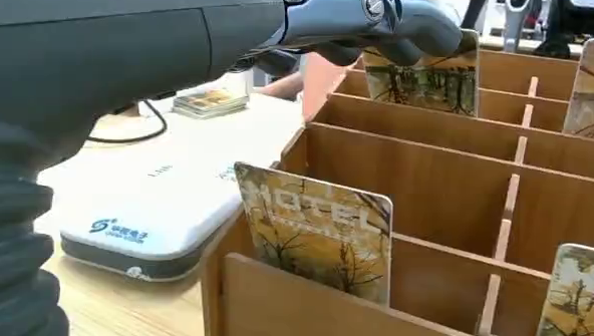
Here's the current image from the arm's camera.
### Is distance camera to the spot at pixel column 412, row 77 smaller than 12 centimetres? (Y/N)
N

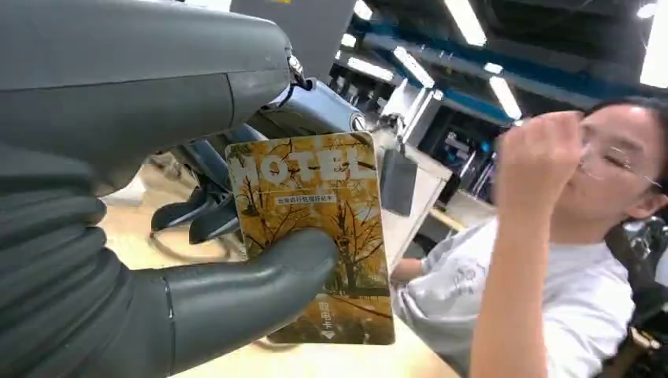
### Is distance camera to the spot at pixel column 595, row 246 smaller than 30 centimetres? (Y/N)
N

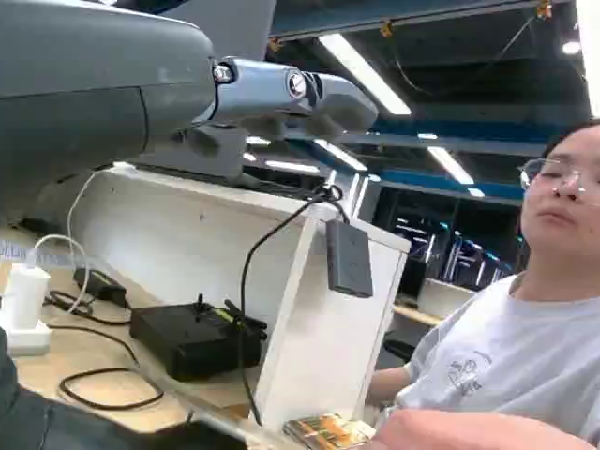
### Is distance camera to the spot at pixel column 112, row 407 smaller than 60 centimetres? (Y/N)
Y

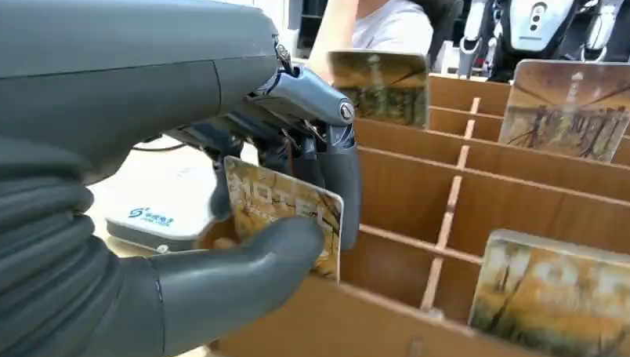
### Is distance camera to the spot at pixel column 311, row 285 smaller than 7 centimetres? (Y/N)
N

